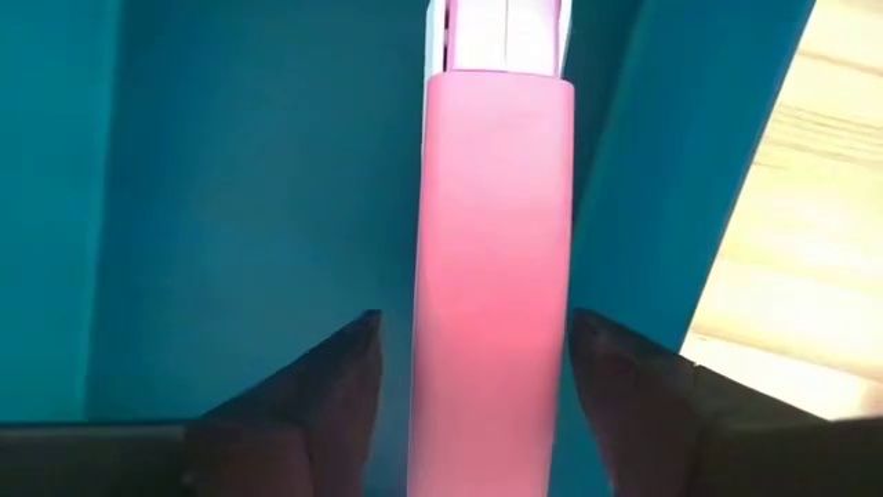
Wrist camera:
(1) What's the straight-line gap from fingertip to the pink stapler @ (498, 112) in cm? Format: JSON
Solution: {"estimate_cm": 5}
